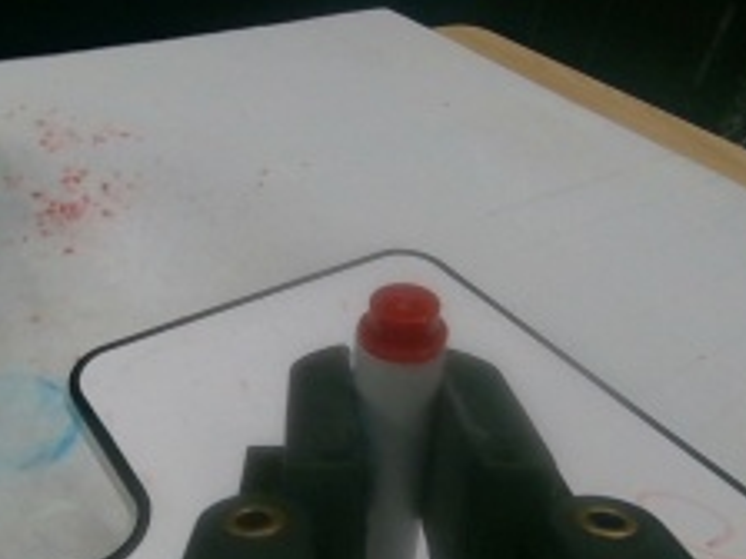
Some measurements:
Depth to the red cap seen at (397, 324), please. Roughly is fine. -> approx. 3 in
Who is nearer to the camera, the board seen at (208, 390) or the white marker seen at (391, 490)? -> the white marker
